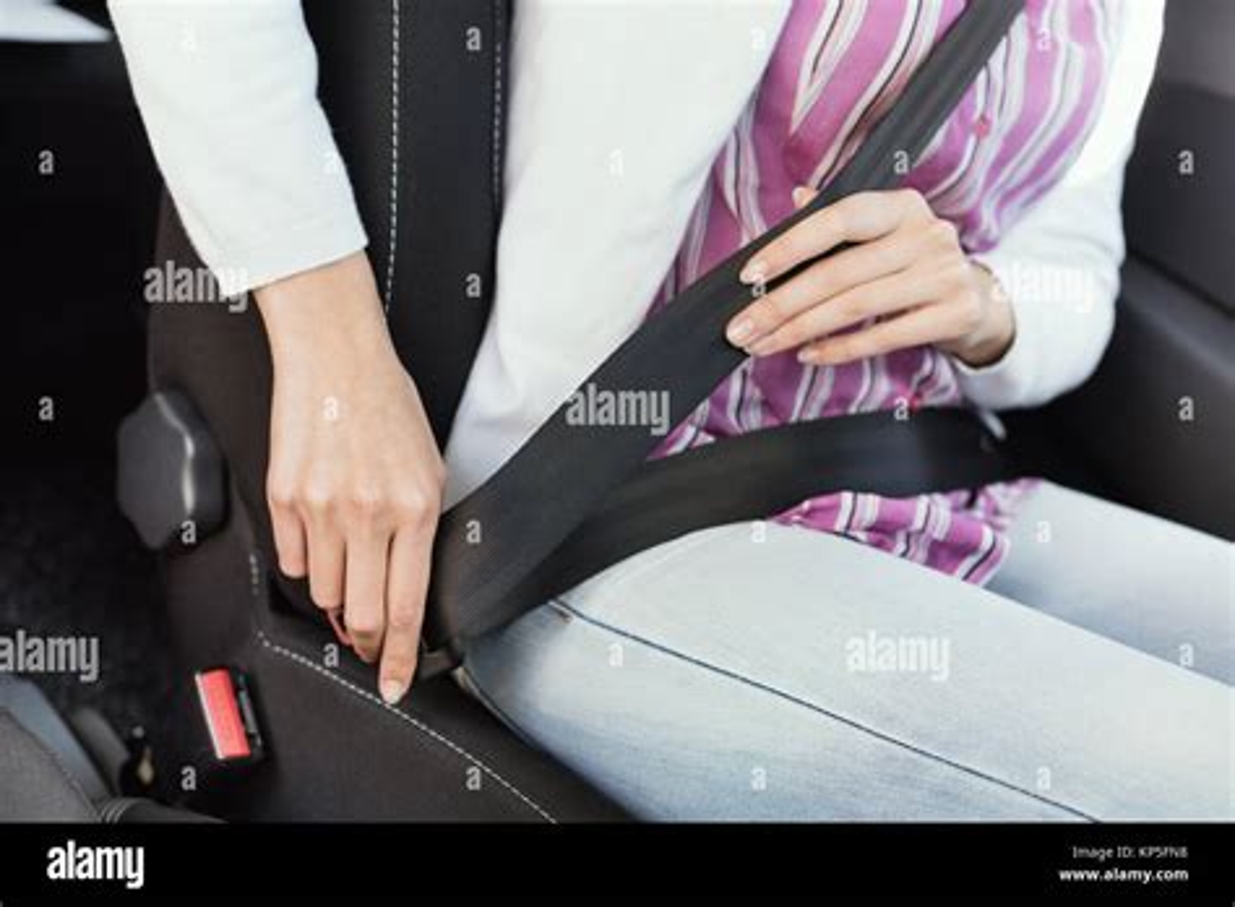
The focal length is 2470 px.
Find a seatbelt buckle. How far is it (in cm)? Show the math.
Position in the image: (230, 715)
Edges: (212, 668), (243, 764)
Size in the image = sqrt((243 - 212)^2 + (764 - 668)^2) = 101 px
True size ≈ 4.5 cm
Distance from the camera = focal length * true size / size in the image = 2470 * 4.5 / 101 = 110.0 cm
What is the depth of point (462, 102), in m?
1.000
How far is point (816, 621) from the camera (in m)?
1.025
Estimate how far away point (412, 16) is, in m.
0.975
